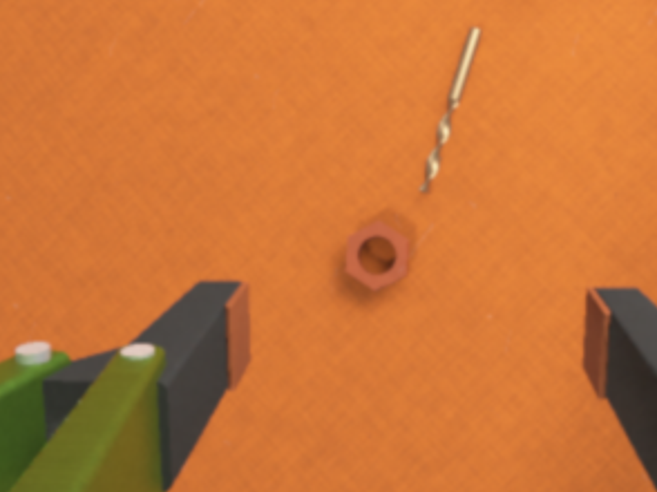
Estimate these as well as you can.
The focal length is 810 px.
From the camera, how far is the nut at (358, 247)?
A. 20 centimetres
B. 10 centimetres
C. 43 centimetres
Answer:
C. 43 centimetres
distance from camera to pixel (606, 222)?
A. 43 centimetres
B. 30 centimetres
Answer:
A. 43 centimetres
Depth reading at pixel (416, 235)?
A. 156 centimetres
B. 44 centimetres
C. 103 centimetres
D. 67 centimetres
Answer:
B. 44 centimetres
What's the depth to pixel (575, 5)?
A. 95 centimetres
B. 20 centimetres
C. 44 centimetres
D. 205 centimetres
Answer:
C. 44 centimetres
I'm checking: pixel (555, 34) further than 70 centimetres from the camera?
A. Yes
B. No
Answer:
B. No
